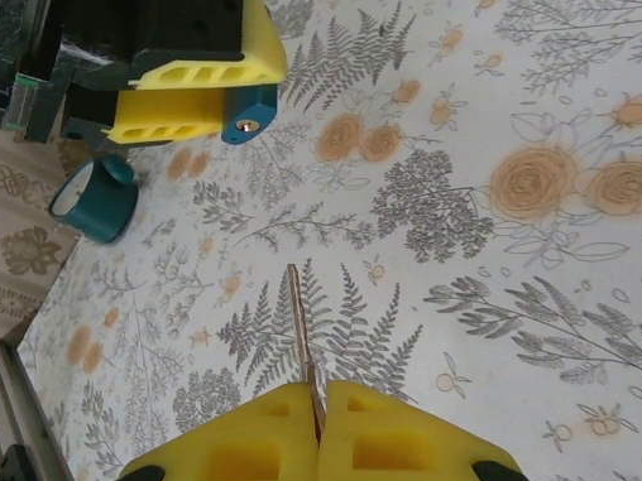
<question>Check if the point at x=463, y=80 is closer to camera than the point at x=43, y=351. Return a boolean.</question>
<answer>True</answer>
<question>how far away is the point at x=243, y=361 from the camera in this shot
Use centimeters. Reply in plain English.</question>
<answer>Roughly 31.9 cm.</answer>
<question>Tell me the distance from the viewpoint to the point at x=632, y=182. Use centimeters. Reply in plain English.</question>
<answer>I'd estimate 21.0 cm.</answer>
